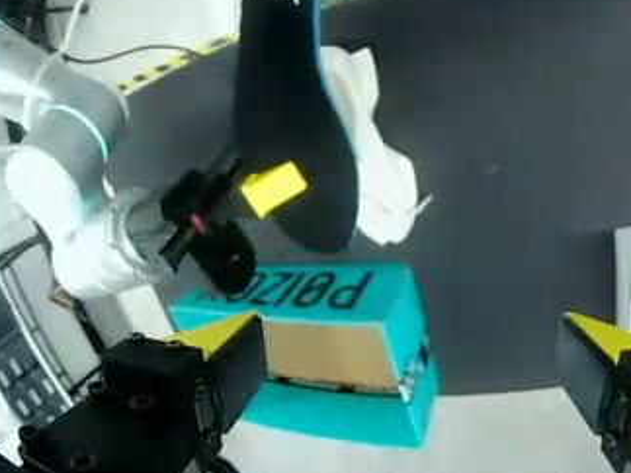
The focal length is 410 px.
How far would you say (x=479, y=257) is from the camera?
586 mm

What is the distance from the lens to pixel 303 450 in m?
2.503

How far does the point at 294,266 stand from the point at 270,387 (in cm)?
32.1

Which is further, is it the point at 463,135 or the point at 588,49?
the point at 463,135

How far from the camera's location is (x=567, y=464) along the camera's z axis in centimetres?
172.1

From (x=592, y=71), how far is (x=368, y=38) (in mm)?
310

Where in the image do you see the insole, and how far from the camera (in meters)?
(280,63), 0.247 meters

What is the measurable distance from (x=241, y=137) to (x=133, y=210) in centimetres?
13.8

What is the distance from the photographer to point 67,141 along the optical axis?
1.253 ft

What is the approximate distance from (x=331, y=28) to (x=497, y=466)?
230.7 centimetres

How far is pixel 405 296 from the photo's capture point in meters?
0.606

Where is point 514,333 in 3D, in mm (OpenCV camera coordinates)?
(319, 172, 617)

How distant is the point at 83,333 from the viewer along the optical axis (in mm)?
2952

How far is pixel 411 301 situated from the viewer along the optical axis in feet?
2.049

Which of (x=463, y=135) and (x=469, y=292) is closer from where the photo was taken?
(x=463, y=135)

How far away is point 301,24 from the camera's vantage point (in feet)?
0.740

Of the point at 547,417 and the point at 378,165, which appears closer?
the point at 378,165

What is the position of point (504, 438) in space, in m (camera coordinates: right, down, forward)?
(0.884, 1.082, 1.781)
